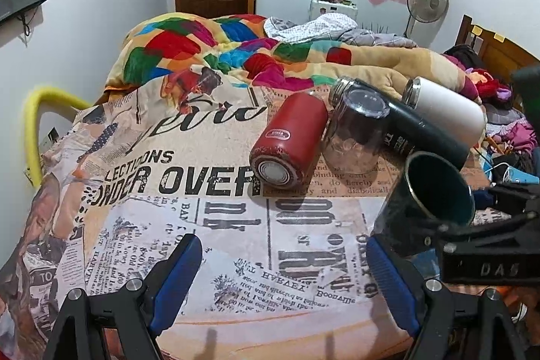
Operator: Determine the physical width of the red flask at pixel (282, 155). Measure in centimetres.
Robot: 6
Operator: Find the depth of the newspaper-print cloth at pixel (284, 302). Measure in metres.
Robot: 0.18
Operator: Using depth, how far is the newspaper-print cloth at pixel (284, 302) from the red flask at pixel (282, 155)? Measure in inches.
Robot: 5
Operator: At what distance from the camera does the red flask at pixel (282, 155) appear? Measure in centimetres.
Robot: 21
